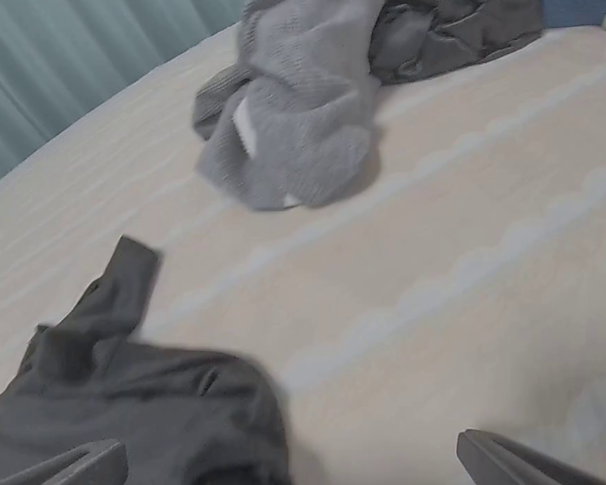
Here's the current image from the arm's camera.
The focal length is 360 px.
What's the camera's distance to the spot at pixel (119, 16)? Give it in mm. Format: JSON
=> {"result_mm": 1073}
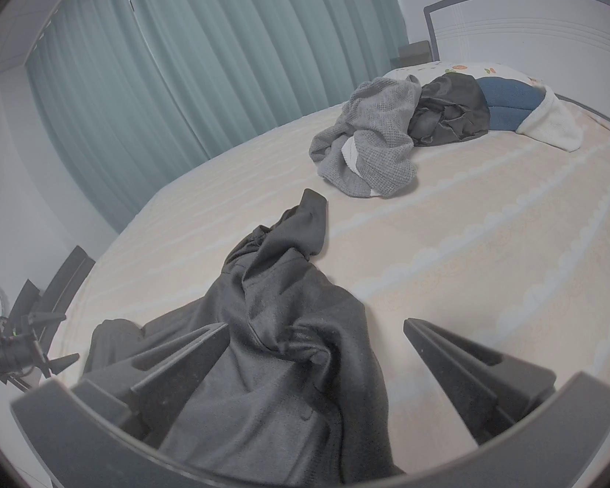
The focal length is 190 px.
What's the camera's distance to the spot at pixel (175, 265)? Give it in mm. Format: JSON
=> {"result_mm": 282}
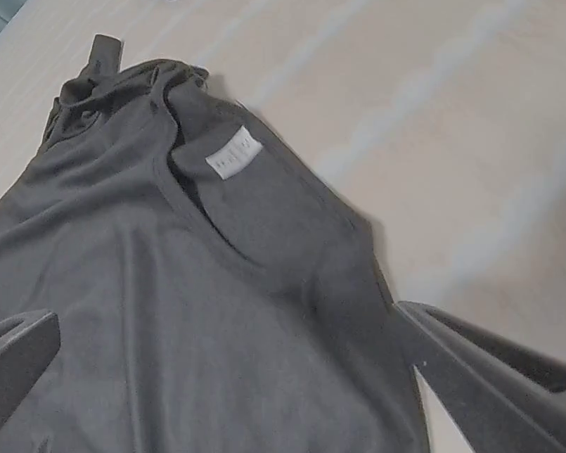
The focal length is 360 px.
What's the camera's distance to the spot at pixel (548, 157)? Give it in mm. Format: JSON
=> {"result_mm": 135}
